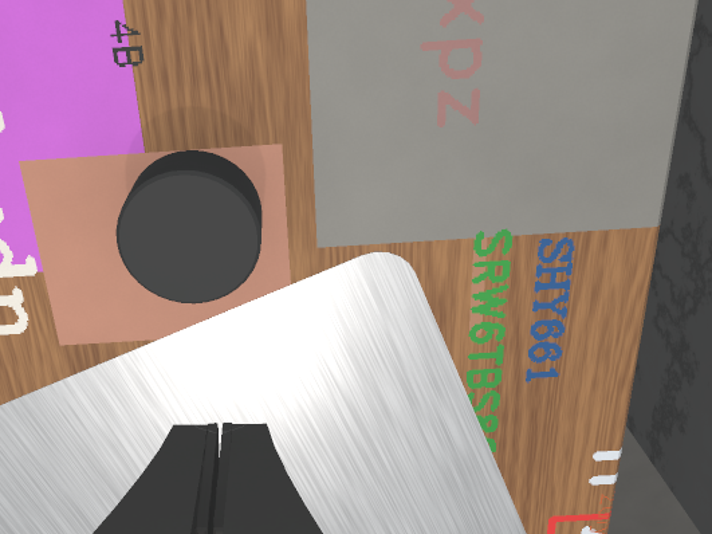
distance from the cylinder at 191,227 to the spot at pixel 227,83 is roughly 2 inches
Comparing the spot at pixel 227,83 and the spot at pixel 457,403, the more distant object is the spot at pixel 457,403.
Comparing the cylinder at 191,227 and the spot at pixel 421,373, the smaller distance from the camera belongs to the cylinder at 191,227.
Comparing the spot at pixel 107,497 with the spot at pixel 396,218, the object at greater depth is the spot at pixel 107,497.
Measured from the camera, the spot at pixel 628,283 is 12 inches away.
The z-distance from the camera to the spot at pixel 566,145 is 11 inches.
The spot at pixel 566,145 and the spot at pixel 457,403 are 4 inches apart.
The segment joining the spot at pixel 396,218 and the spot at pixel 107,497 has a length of 7 inches.
